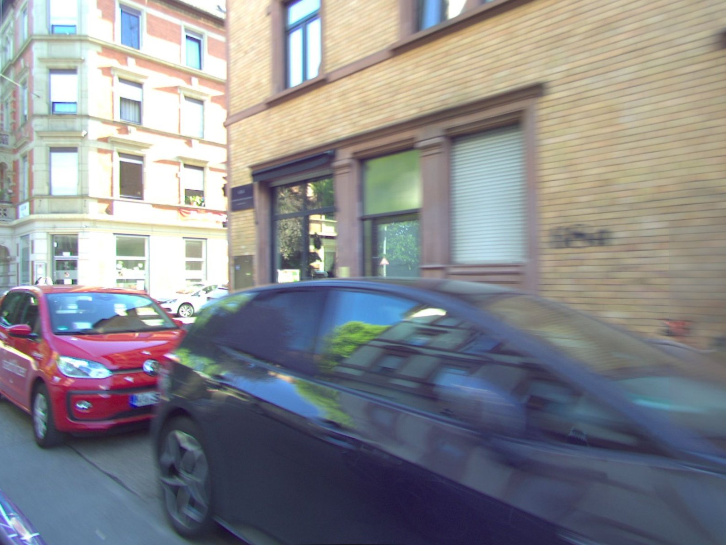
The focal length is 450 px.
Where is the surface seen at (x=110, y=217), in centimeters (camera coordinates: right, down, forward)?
(-1156, -246, 2039)

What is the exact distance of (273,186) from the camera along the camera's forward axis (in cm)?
915

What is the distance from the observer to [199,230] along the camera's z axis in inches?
918

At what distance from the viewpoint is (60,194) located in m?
19.9

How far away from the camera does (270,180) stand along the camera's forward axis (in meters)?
9.04

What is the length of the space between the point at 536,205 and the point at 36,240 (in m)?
21.6

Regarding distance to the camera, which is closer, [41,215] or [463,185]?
[463,185]

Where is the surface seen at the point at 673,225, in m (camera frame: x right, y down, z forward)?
(3.18, -0.46, 4.72)

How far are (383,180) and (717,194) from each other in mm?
4854

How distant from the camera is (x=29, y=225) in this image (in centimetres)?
2006

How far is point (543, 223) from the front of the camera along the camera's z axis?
555 cm

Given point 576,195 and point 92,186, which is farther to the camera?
point 92,186

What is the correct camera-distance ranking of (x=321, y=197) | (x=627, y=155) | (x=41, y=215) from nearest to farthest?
(x=627, y=155)
(x=321, y=197)
(x=41, y=215)

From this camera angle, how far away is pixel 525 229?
5.88 meters

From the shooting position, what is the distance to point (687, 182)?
466 cm

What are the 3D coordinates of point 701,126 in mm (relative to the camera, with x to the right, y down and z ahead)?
(3377, -1411, 4603)

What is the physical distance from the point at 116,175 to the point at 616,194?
21412 mm

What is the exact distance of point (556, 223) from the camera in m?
5.43

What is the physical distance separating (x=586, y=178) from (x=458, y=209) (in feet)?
5.75

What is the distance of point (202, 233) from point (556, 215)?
21.0 metres

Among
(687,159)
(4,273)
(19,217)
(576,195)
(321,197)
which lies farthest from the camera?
(4,273)

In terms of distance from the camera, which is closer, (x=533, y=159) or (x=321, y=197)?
(x=533, y=159)

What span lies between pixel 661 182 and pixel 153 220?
21550 mm
